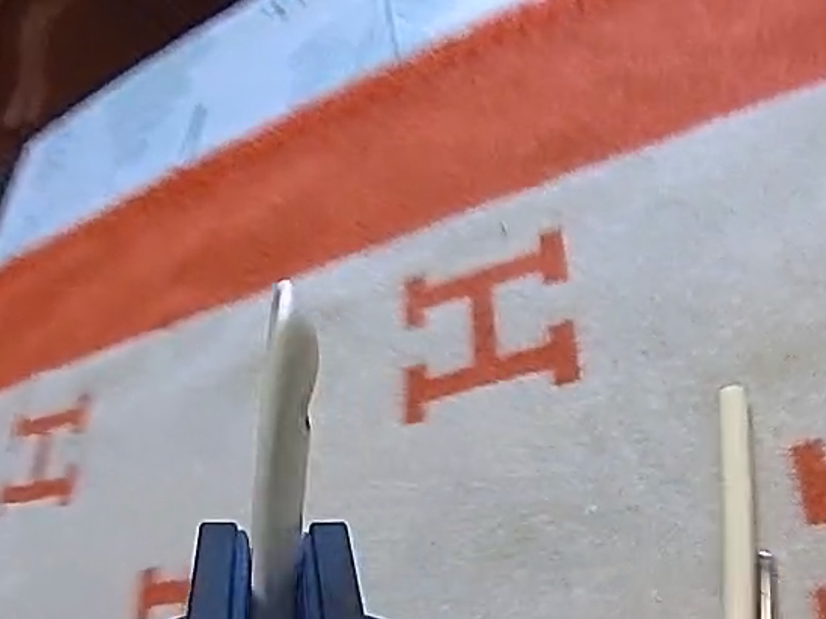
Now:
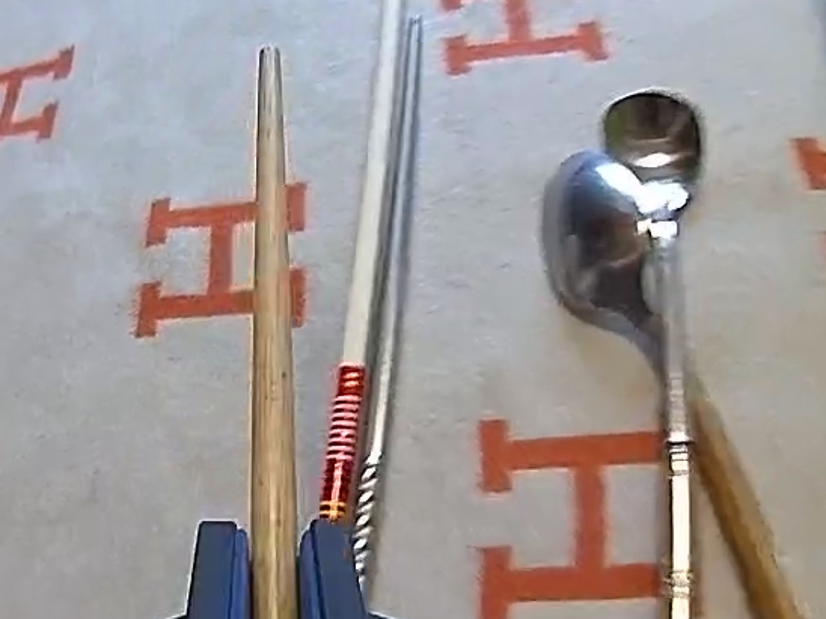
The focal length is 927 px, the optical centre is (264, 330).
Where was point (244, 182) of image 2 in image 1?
out of view
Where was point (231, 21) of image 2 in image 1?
[475, 543]
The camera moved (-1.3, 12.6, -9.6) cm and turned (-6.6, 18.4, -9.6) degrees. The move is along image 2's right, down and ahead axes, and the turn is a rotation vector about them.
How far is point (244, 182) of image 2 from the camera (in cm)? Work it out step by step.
Match in image 1: out of view, so can't triangulate
Depth ≈ 25.5 cm
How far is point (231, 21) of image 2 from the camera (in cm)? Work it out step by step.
Match in image 1: (475, 543)
Lens distortion: too large to triangulate
Depth ≈ 29.4 cm
